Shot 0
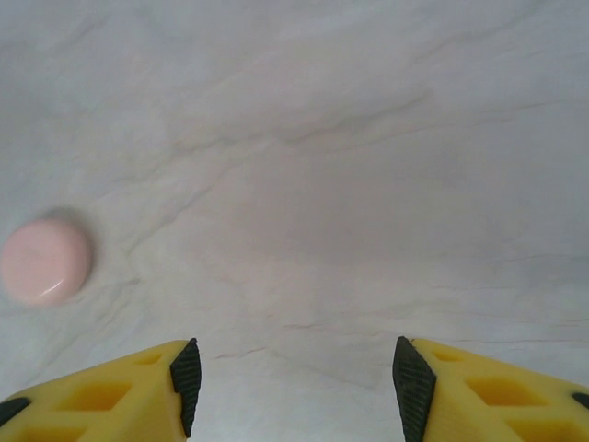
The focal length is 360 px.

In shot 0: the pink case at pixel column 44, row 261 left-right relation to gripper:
left
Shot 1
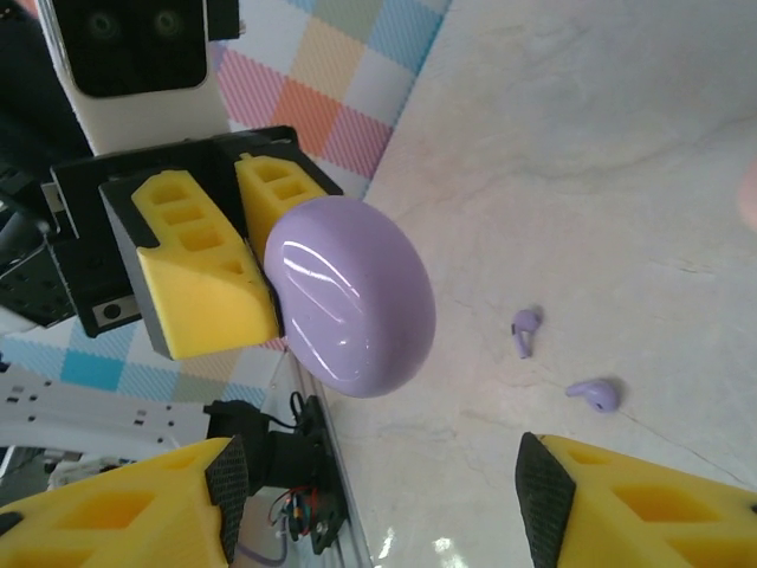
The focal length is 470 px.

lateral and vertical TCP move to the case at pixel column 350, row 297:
left by 0.2 in, up by 1.1 in
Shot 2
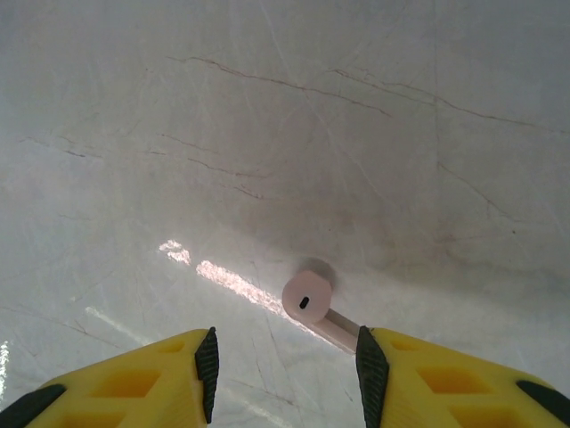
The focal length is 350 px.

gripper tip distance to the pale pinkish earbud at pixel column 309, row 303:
0.8 in
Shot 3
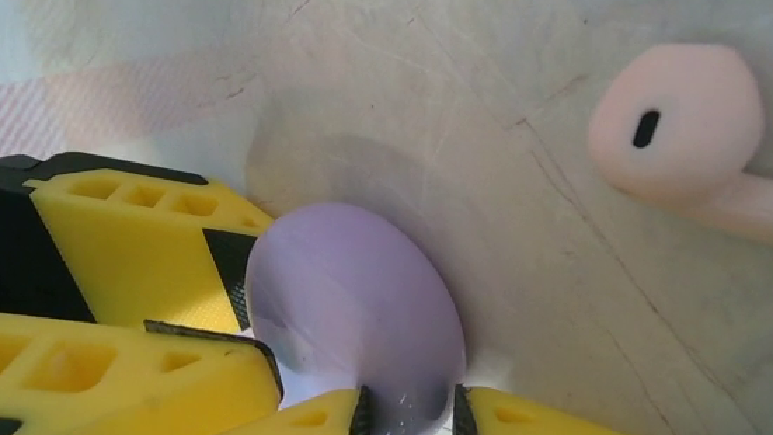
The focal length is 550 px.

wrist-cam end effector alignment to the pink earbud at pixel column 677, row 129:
right by 0.9 in, up by 2.2 in
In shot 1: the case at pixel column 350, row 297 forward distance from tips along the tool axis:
0.7 in
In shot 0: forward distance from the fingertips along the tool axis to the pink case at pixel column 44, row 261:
4.1 in
